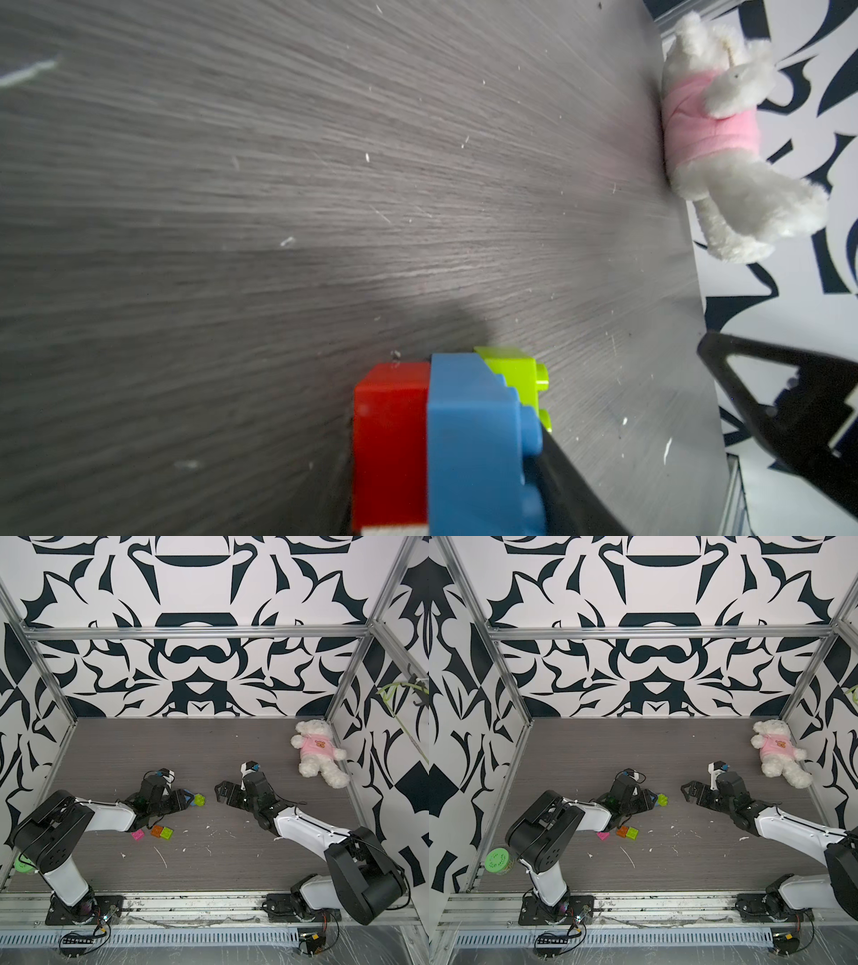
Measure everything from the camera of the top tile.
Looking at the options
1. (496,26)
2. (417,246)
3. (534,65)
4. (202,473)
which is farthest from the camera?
(534,65)

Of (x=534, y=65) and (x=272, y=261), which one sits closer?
(x=272, y=261)

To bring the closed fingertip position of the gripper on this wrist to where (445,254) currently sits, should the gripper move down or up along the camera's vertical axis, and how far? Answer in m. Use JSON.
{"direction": "up", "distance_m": 0.052}

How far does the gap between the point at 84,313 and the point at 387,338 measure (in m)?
0.075

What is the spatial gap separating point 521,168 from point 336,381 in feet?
0.486

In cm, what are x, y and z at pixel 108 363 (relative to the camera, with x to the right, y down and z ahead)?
(-7.2, 2.2, 6.6)

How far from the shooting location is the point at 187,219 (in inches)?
3.03

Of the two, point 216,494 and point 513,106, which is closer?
point 216,494

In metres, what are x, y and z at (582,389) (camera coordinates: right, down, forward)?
(0.097, 0.081, 0.199)

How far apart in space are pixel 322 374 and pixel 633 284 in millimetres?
298

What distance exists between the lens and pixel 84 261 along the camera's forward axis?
0.214ft

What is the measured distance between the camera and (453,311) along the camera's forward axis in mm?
131

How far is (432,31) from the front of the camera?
0.475 ft

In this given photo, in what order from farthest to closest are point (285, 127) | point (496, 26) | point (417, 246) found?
point (496, 26)
point (417, 246)
point (285, 127)

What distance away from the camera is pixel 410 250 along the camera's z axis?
0.395 feet

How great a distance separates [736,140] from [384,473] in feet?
1.569

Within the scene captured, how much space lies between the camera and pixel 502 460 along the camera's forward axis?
61mm

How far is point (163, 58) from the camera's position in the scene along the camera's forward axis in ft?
0.254

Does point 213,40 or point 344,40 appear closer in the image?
point 213,40

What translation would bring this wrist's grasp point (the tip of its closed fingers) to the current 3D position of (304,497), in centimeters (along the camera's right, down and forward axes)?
(-2.8, -0.4, -3.3)

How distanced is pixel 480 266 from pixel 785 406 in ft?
0.618

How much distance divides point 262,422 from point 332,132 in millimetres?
87

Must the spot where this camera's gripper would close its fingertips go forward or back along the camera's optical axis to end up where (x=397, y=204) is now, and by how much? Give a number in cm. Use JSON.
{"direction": "forward", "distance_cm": 2.4}

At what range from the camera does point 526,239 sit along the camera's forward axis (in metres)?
0.175

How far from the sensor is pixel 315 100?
10.2 cm

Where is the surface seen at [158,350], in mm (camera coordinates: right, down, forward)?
(-66, 20, 71)

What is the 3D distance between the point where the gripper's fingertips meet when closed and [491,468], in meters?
0.038
